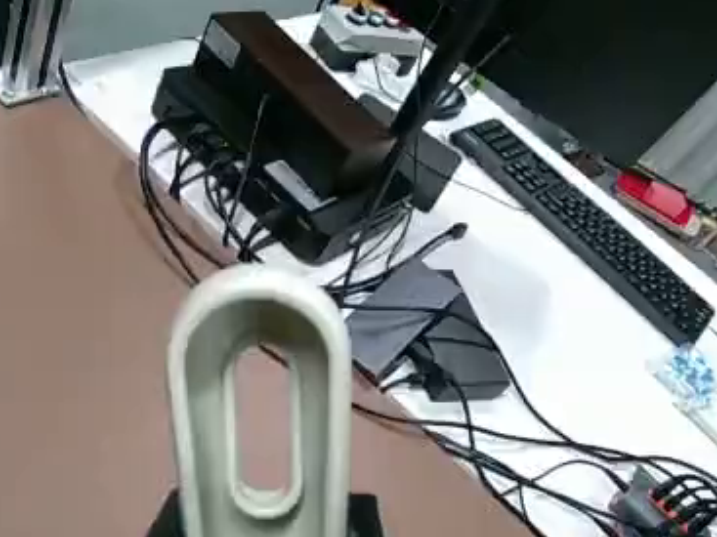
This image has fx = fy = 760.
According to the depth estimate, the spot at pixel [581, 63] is 0.897 metres from the camera.
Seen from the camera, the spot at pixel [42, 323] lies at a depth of 0.584 metres.
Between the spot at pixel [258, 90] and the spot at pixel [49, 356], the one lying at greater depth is the spot at pixel [258, 90].
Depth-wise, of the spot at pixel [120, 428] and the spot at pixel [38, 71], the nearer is the spot at pixel [120, 428].
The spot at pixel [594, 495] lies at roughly 0.750 metres from the camera.
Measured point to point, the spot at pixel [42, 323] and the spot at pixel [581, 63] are 0.658 metres apart.
